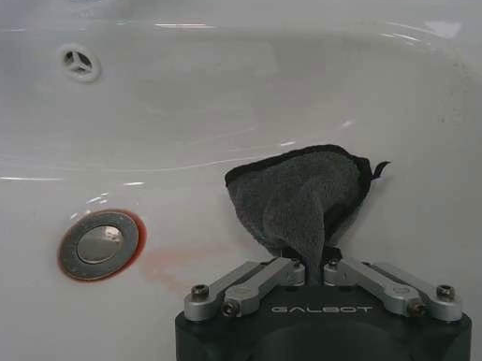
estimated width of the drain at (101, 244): 0.060 meters
